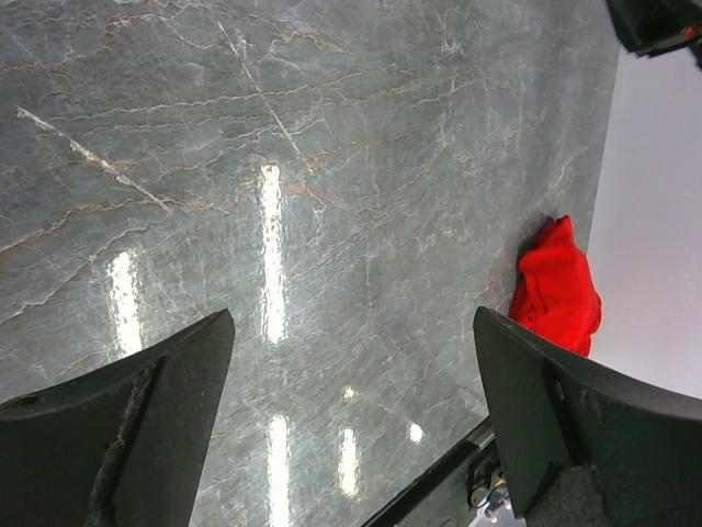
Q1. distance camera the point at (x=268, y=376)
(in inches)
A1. It's about 10.4 inches away.

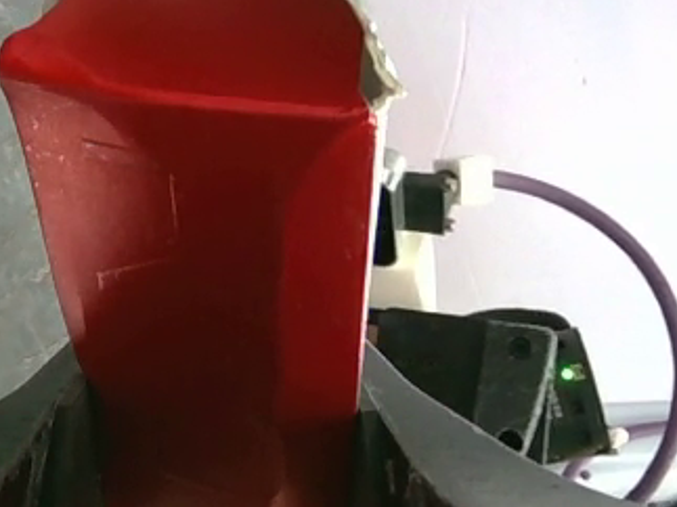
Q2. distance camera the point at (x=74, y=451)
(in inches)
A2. It's about 3.6 inches away.

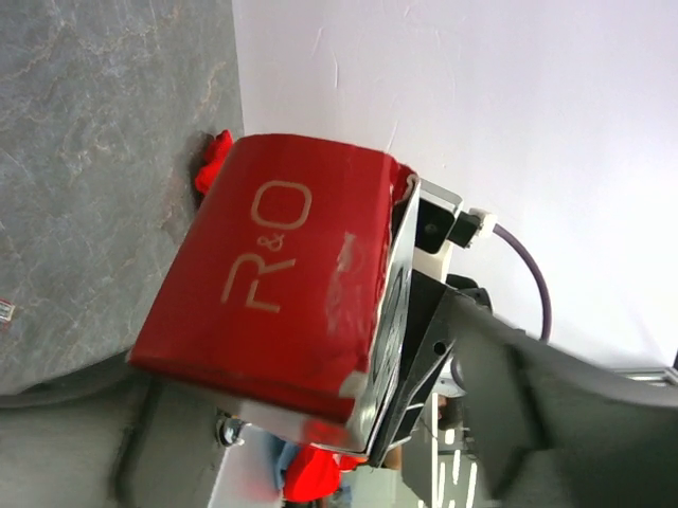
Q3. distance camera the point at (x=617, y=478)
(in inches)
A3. It's about 2.4 inches away.

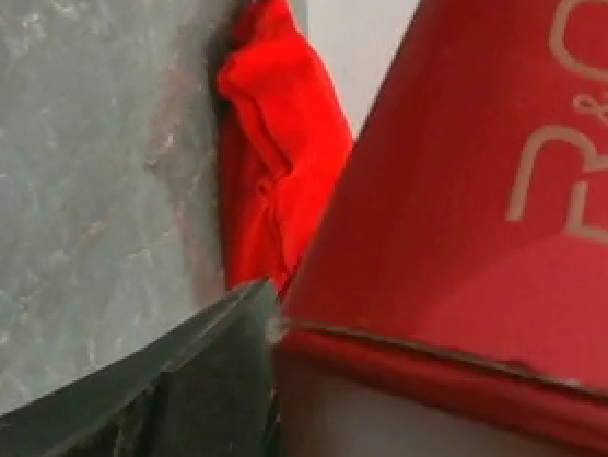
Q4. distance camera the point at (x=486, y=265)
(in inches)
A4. It's about 3.0 inches away.

